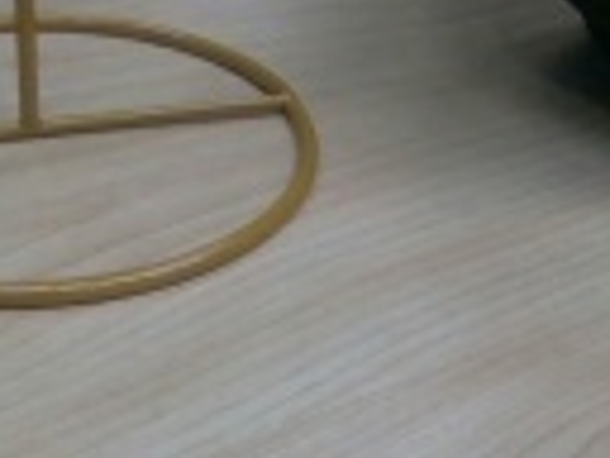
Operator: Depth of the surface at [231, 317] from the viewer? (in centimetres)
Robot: Approximately 23 centimetres
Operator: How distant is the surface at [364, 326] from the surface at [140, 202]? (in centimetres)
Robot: Approximately 7 centimetres
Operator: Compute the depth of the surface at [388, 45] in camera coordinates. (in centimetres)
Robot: Approximately 37 centimetres
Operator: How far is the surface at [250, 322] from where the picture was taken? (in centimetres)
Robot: Approximately 23 centimetres
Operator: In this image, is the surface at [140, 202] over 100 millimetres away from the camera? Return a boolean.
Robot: True
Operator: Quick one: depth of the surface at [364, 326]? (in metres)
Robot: Approximately 0.24 metres
